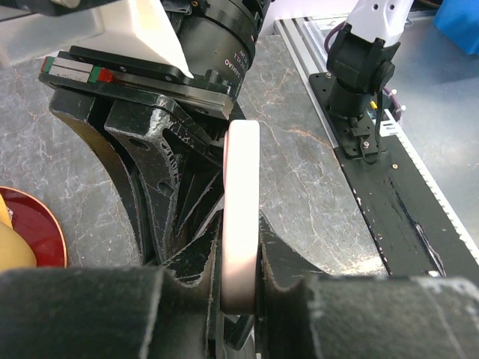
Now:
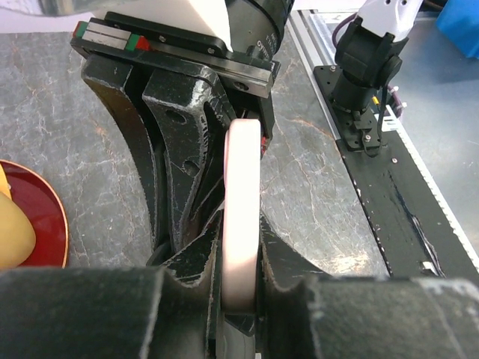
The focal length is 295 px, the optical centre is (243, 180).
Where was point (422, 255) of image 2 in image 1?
[427, 264]
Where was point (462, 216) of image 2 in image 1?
[469, 221]
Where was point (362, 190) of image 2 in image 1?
[362, 198]
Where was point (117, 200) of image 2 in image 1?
[116, 220]
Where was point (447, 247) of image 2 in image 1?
[453, 254]
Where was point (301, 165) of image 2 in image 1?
[299, 176]
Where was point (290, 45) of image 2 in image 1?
[284, 54]
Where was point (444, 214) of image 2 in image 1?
[450, 219]
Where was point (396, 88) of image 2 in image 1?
[394, 91]
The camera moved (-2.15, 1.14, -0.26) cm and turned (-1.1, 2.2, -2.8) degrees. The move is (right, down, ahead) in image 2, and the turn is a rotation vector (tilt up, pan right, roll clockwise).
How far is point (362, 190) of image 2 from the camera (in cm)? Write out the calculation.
Same point in image 1: (362, 198)
Lens distortion: small
Corrected for the turn = (362, 198) rotated by (1.1, -2.2, 2.8) degrees = (348, 198)
Shift in x = 348 - 362 = -14 px
Pixels from centre = 348 - 243 = 105 px
Depth = (focal length · move right - pixels from centre · move ahead) / shift = (295 · (-2.15) - 105 · (-0.26)) / (-14) = (-634.25 - (-27.3)) / (-14) = -606.95 / (-14) = 43.4 cm
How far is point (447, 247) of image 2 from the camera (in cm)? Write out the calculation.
Same point in image 1: (453, 254)
Lens distortion: small
Corrected for the turn = (453, 254) rotated by (1.1, -2.2, 2.8) degrees = (432, 256)
Shift in x = 432 - 447 = -15 px
Pixels from centre = 432 - 243 = 189 px
Depth = (focal length · move right - pixels from centre · move ahead) / shift = (295 · (-2.15) - 189 · (-0.26)) / (-15) = (-634.25 - (-49.14)) / (-15) = -585.11 / (-15) = 39.0 cm
